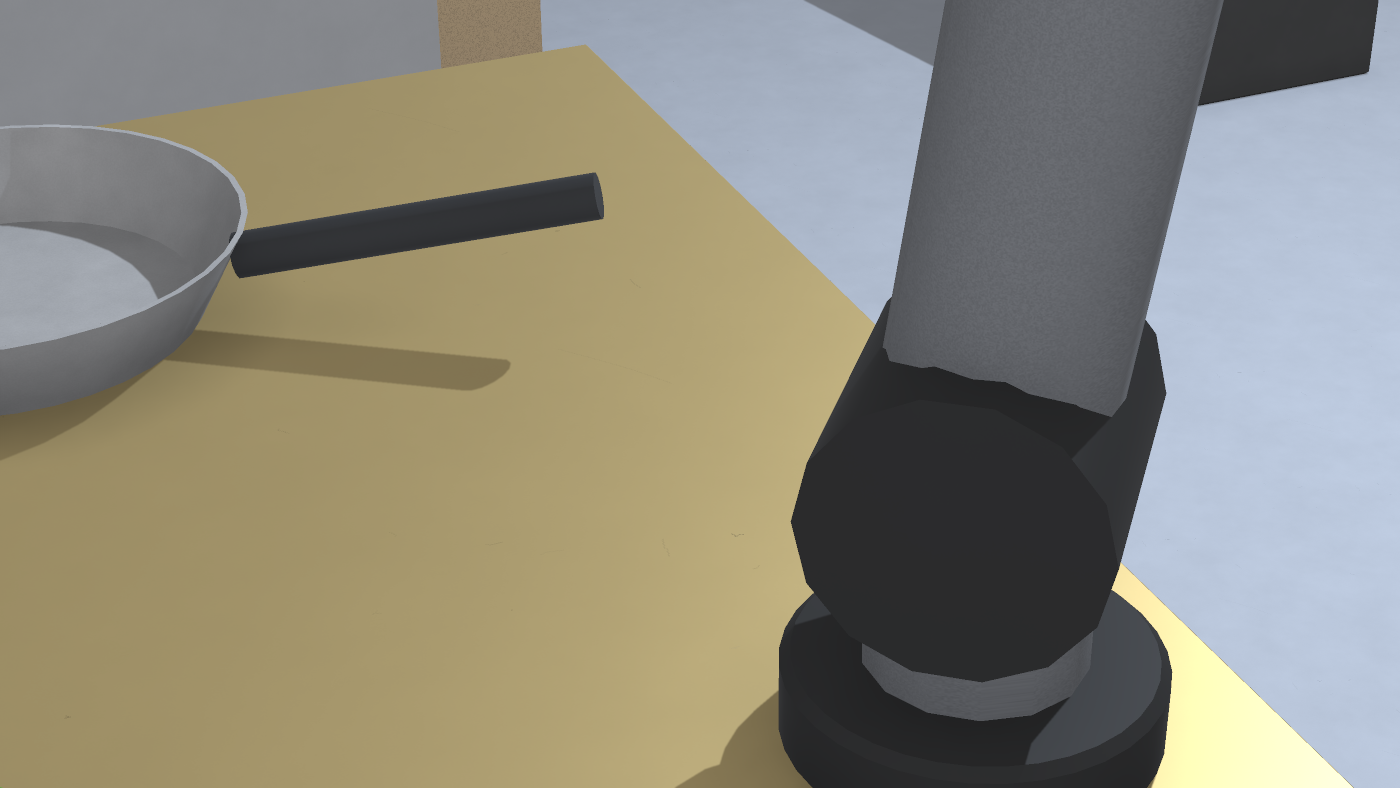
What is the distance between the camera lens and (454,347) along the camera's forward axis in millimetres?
1138

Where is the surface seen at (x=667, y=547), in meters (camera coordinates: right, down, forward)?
(-0.013, 0.062, 0.994)

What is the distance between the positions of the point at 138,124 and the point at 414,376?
1.098ft

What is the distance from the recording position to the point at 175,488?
1.03 metres

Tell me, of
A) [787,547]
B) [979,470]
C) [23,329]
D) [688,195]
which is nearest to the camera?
[979,470]

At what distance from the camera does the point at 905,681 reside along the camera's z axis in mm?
843

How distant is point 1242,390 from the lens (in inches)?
98.51

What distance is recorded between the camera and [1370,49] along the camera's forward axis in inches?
125.49

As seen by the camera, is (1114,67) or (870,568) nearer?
(1114,67)

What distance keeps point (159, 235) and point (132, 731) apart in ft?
1.29

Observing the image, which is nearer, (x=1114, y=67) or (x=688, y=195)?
(x=1114, y=67)

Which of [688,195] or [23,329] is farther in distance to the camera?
[688,195]

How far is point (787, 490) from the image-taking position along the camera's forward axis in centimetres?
103.0

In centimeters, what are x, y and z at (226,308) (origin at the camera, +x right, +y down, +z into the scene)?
(-22.4, -4.1, 117.3)

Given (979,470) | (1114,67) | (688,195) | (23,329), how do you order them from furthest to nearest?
(688,195)
(23,329)
(979,470)
(1114,67)

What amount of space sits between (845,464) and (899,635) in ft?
0.21

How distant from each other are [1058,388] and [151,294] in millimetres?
552

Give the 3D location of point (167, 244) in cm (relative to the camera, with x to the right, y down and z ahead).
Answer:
(-26.3, -7.4, 122.1)

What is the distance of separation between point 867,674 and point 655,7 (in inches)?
104.29

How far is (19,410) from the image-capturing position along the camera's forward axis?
1.09 metres

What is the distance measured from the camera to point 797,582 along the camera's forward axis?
0.97 m

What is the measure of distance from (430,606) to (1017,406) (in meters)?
0.29

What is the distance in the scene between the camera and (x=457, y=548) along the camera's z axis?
0.99m
